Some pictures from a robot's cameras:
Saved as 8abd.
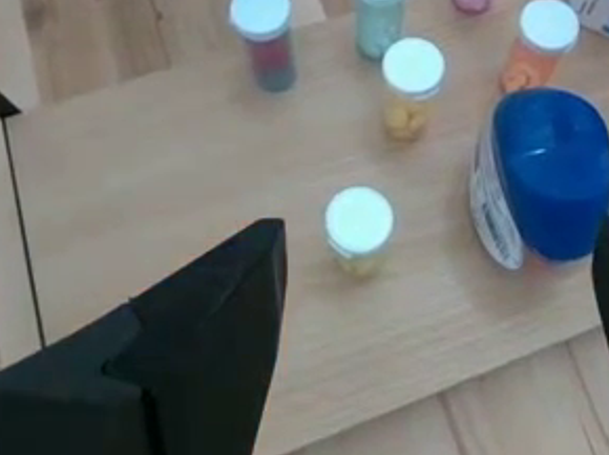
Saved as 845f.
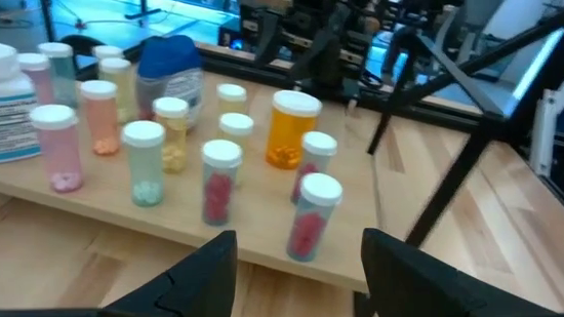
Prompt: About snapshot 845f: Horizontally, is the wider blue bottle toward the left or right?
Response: left

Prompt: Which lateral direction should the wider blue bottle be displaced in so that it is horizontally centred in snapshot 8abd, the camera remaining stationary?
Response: left

